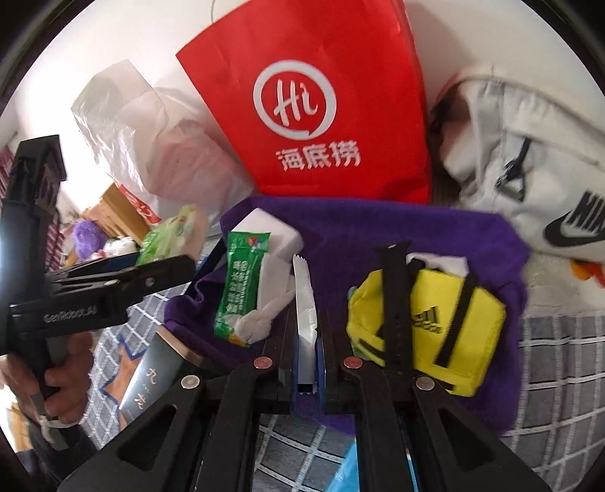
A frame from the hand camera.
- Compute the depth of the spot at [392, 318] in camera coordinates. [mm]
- 148 mm
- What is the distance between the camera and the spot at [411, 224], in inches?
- 8.7 in
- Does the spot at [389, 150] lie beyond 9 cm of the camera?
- yep
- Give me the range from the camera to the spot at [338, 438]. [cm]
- 14.2 cm
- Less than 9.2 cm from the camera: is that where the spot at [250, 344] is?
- nope
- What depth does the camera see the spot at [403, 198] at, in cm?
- 22.7 cm
